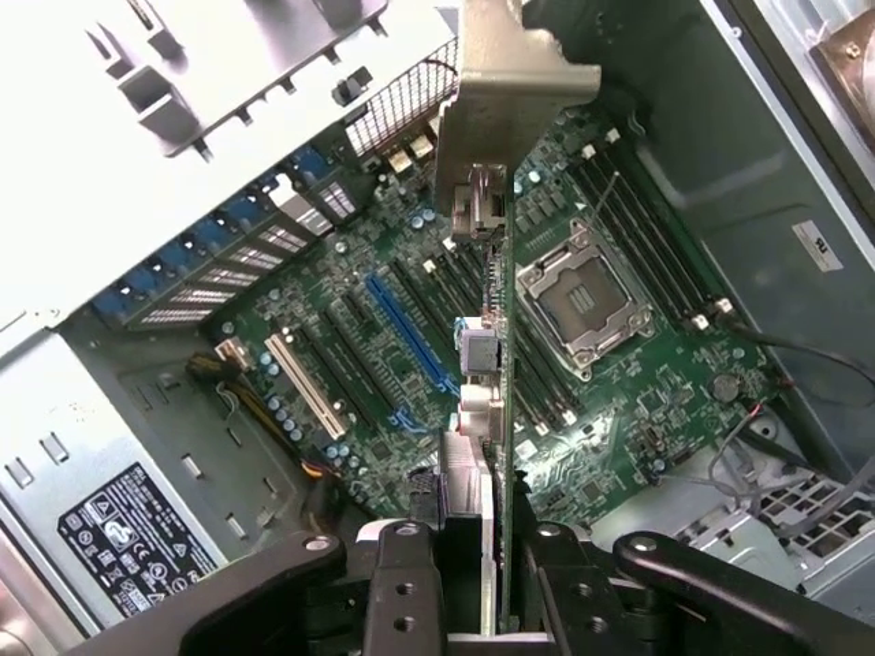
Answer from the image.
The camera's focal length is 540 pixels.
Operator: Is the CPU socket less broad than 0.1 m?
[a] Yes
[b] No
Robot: a
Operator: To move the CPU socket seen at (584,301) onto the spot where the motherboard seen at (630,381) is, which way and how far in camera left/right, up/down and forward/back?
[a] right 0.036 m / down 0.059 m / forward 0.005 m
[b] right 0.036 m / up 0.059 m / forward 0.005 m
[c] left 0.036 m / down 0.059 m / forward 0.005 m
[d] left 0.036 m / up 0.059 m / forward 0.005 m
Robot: a
